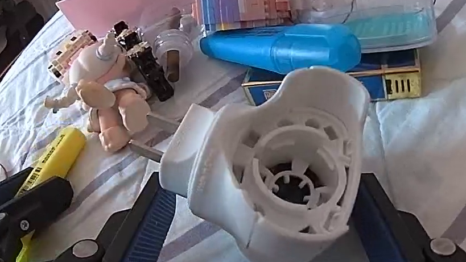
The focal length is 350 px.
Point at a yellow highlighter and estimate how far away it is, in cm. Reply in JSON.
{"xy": [63, 150], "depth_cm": 17.1}
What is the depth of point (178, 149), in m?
0.096
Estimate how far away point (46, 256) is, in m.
0.138
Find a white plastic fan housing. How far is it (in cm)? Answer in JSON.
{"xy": [272, 174], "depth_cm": 9.2}
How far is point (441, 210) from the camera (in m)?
0.102
